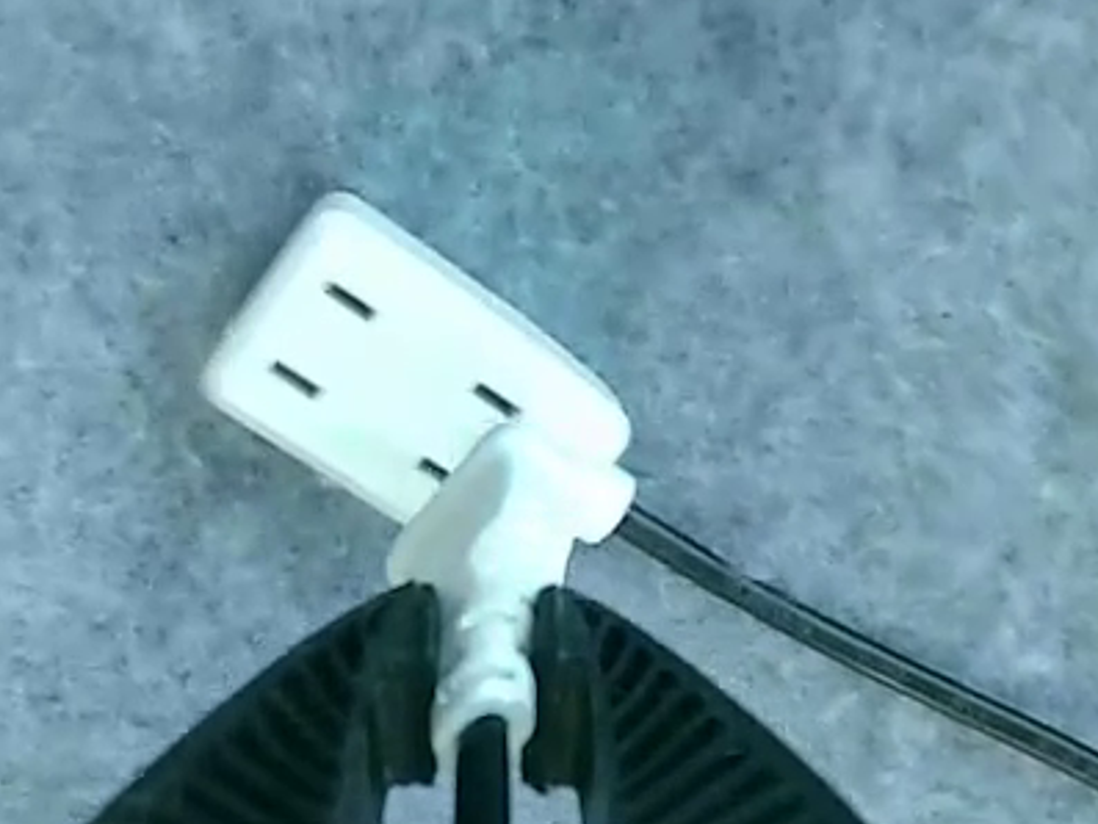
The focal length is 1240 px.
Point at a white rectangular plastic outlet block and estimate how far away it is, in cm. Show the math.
Position in the image: (366, 358)
Opposite edges: (354, 492), (491, 295)
Apparent size = √((491 - 354)² + (492 - 295)²) = 240 px
True size ≈ 3.2 cm
Depth = focal length · true size / apparent size = 1240 · 3.2 / 240 = 16.5 cm
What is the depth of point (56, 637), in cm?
18.1
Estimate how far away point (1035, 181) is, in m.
0.172
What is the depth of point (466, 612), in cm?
12.4
